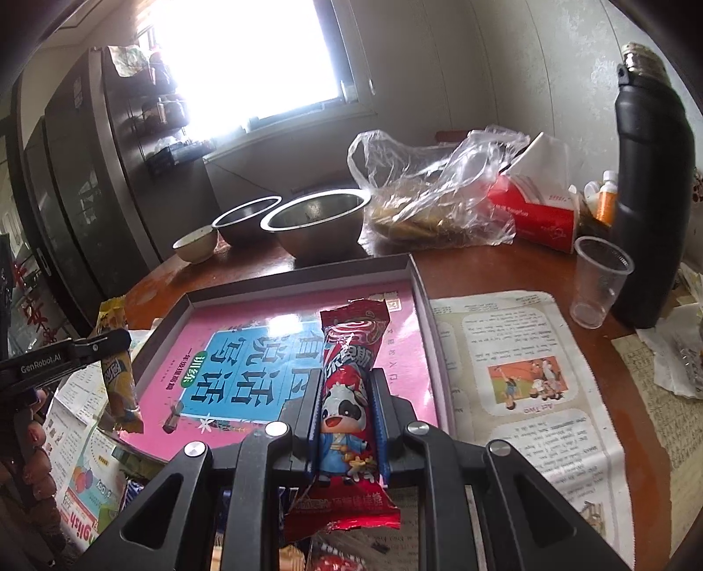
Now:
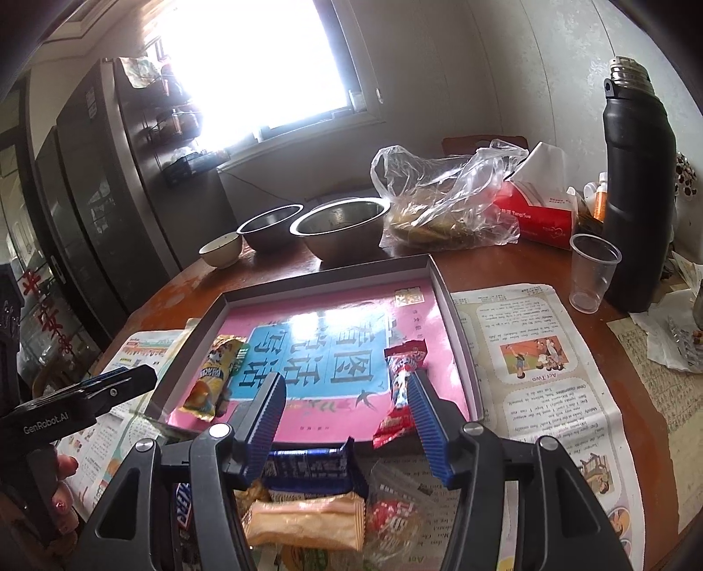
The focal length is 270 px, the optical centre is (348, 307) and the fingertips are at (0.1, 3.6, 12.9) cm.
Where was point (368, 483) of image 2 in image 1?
[311, 541]
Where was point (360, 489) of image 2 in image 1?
[301, 544]
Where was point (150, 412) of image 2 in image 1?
[104, 423]
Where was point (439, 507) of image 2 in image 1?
[397, 564]
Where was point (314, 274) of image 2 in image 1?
[283, 274]
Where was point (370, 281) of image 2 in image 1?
[342, 283]
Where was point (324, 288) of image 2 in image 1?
[292, 289]
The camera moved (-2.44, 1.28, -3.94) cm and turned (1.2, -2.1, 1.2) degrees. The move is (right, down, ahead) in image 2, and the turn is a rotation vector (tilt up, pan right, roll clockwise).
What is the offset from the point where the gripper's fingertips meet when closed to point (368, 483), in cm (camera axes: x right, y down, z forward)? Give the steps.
In image 1: (311, 541)
Lens distortion: too large to triangulate
Depth by eye ≈ 14.0 cm
Right of the camera ≈ 1.2 cm
Down from the camera ≈ 10.8 cm
Offset = (right, down, depth) − fingertips = (1.2, 10.8, 14.0) − (0.1, 3.6, 12.9) = (1.1, 7.2, 1.1) cm
Is that point where the fingertips would close? no
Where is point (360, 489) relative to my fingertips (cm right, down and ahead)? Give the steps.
In image 1: (301, 544)
Lens distortion: too large to triangulate
Depth by eye ≈ 13.4 cm
Right of the camera ≈ 0.7 cm
Down from the camera ≈ 10.9 cm
Offset = (right, down, depth) − fingertips = (0.7, 10.9, 13.4) − (0.1, 3.6, 12.9) = (0.6, 7.3, 0.5) cm
Is that point where the fingertips would close? no
